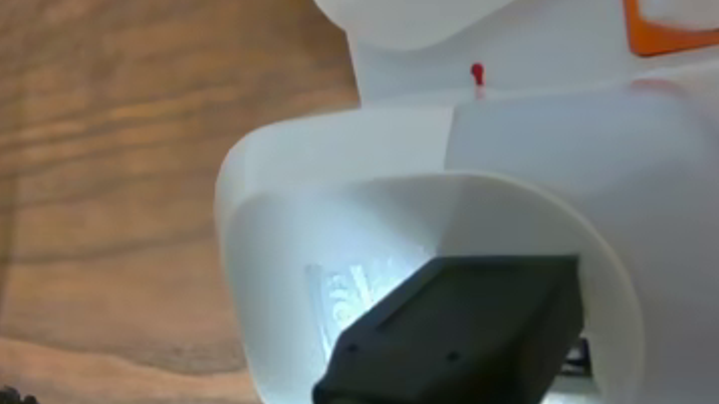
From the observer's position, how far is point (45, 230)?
0.193m

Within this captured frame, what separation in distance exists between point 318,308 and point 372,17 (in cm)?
4.6

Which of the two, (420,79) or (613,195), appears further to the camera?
(420,79)

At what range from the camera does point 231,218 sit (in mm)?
87

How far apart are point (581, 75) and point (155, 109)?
0.108 metres

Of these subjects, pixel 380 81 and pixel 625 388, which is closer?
pixel 625 388

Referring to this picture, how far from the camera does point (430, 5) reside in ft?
0.316

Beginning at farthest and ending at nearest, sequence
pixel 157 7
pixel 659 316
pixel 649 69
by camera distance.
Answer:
pixel 157 7
pixel 649 69
pixel 659 316

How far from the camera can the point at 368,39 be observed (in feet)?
0.336

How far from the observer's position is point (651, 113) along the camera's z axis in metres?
0.070

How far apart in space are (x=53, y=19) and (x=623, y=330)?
0.160m

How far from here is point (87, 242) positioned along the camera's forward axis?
7.34 inches

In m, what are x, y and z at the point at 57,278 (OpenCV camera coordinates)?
(-0.093, 0.023, 0.197)

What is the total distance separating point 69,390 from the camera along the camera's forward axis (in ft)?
0.691

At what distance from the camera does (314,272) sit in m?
0.081

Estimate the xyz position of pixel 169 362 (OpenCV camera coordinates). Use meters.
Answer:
(-0.055, 0.046, 0.186)

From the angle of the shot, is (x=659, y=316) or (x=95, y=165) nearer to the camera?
(x=659, y=316)

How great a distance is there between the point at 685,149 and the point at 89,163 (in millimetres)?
154

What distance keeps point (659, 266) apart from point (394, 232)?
2.7 cm

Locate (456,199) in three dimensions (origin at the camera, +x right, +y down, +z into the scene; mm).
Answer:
(10, 0, 71)

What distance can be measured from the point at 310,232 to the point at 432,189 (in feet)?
0.056

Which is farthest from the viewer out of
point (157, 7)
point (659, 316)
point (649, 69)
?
point (157, 7)

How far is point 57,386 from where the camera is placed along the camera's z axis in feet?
0.697
